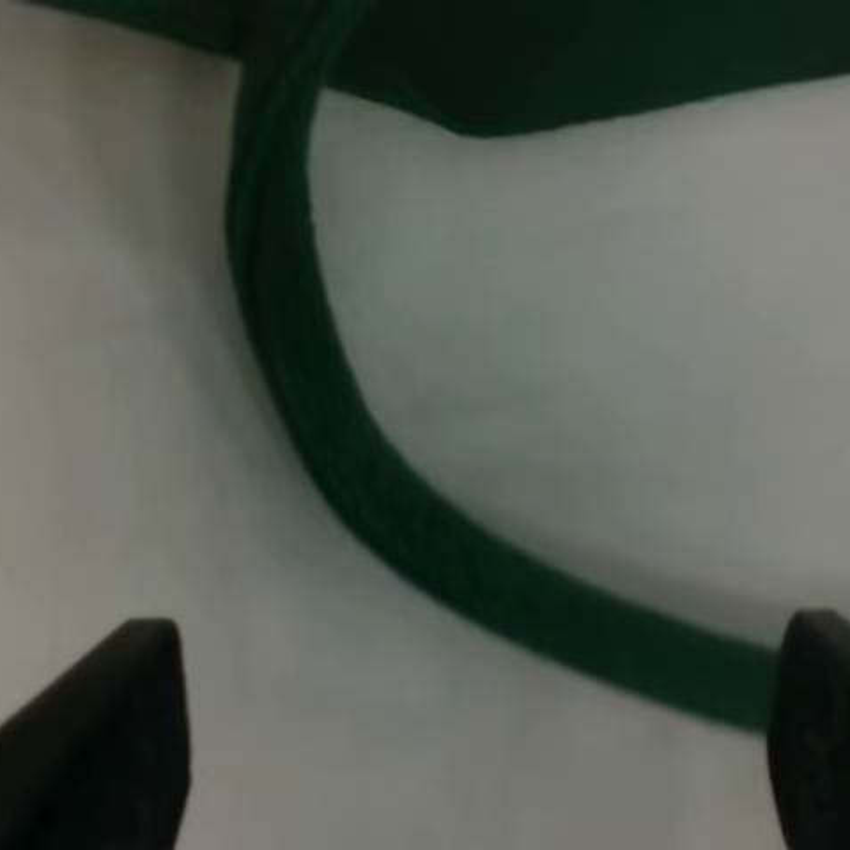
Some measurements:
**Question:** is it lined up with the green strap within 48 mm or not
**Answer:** Nope

